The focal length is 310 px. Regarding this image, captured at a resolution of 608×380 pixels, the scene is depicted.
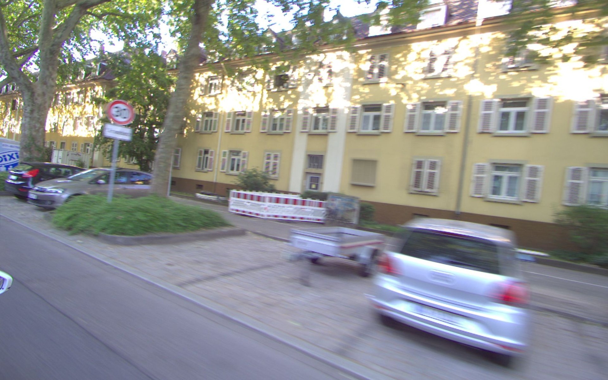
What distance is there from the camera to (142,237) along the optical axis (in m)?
7.07

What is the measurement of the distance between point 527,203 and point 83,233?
53.6 feet

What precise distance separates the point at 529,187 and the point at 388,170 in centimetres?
638

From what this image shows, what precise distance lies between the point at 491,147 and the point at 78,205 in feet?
52.8

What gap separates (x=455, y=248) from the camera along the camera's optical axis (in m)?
3.58

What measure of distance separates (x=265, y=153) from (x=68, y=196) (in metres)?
13.3

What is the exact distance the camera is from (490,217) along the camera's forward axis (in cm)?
1444

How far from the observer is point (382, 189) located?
56.7 ft

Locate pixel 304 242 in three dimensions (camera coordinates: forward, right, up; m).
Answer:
(6.17, -0.01, -0.84)

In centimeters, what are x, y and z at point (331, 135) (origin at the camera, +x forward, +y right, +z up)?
(1892, 159, 369)

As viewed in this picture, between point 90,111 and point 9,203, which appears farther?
point 90,111

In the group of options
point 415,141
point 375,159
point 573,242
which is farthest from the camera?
point 375,159

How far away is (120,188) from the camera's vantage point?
10792 millimetres

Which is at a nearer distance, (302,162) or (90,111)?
(302,162)

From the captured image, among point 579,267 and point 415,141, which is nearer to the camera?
point 579,267

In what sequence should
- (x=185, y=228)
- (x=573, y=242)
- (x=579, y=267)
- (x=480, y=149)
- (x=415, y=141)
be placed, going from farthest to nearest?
(x=415, y=141) → (x=480, y=149) → (x=573, y=242) → (x=579, y=267) → (x=185, y=228)

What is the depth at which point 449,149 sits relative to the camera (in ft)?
51.0

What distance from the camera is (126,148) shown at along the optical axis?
22.0 m

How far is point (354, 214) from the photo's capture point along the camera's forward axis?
13.6 m

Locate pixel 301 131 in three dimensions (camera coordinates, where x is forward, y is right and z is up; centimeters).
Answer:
(2003, -27, 415)

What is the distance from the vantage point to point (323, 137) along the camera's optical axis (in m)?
19.3

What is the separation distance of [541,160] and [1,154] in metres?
24.6

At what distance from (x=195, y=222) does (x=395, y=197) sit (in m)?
11.5
